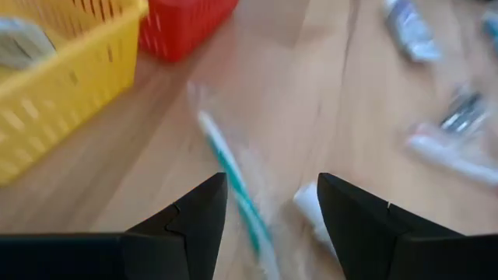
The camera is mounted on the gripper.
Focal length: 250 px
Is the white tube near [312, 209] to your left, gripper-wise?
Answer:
No
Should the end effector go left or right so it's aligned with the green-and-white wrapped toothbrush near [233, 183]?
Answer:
The answer is left.
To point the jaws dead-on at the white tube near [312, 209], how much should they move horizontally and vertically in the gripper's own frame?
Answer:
It's 2.4 cm right and 2.9 cm down.
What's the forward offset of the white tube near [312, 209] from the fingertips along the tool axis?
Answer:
About 2.4 cm.
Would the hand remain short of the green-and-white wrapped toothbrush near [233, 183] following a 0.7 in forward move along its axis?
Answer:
Yes
